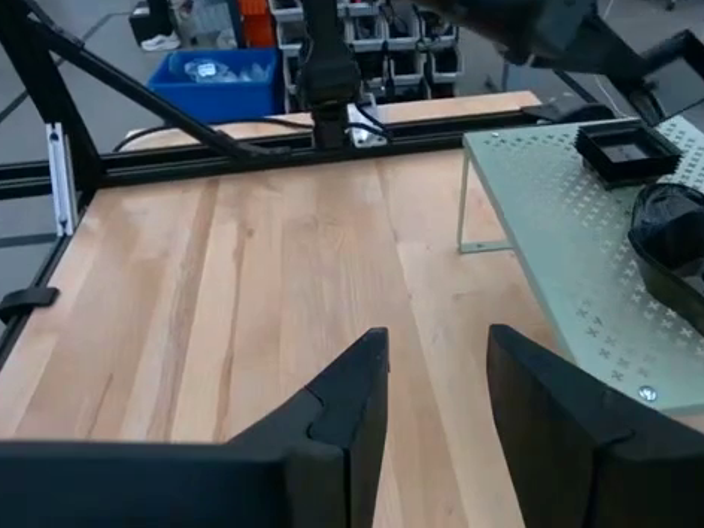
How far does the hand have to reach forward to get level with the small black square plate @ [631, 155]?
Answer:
30.0 cm
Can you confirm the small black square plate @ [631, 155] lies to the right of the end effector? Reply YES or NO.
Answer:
YES
